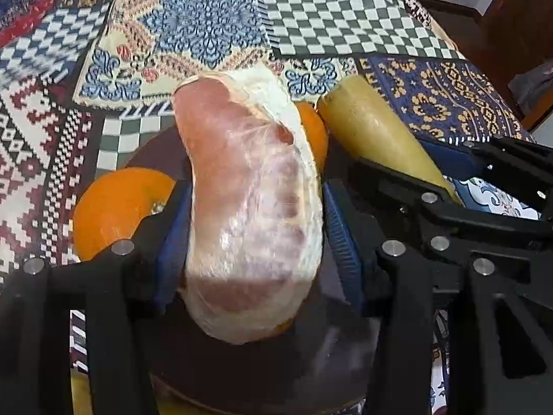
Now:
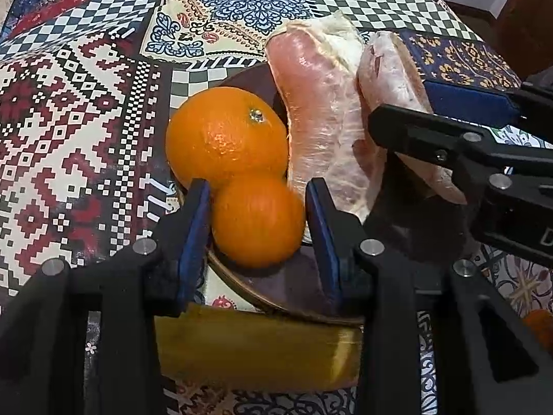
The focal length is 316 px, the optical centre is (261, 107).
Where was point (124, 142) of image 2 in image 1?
[46, 215]
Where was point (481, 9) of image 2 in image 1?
[466, 7]
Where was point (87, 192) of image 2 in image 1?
[15, 266]
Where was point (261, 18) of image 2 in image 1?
[210, 47]
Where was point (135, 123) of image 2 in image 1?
[58, 191]
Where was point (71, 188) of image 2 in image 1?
[1, 262]
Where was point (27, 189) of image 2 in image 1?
out of view
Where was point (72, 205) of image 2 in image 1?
[3, 279]
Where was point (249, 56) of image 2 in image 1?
hidden
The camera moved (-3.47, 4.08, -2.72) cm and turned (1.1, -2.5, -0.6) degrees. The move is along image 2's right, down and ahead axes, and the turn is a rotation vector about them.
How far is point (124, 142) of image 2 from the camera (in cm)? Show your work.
Match in image 1: (46, 215)
Lens distortion: too large to triangulate
Depth by eye ≈ 16.8 cm
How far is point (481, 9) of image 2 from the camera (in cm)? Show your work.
Match in image 1: (466, 7)
Lens distortion: too large to triangulate
Depth by eye ≈ 176.5 cm
